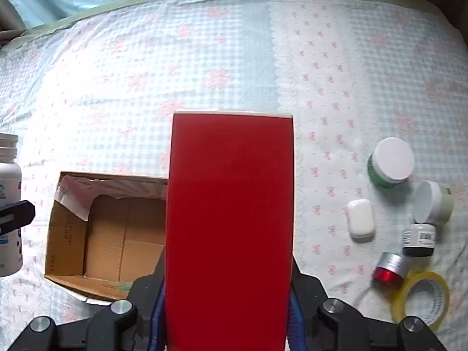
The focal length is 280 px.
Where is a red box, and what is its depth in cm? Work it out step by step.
Location: (228, 249)
Edge pixels: (166, 254), (291, 256)
Apparent size = sqrt((291 - 166)^2 + (256 - 254)^2) = 125 px
Real size: about 4.0 cm
Depth = focal length * real size / apparent size = 280 * 4.0 / 125 = 9.0 cm
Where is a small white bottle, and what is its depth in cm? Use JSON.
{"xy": [420, 238], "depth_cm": 32.6}
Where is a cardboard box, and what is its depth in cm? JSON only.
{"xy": [101, 235], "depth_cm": 44.9}
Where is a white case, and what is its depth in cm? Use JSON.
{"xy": [359, 219], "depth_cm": 38.1}
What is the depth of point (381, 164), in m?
0.361
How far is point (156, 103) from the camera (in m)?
0.508
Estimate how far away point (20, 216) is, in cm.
16.1
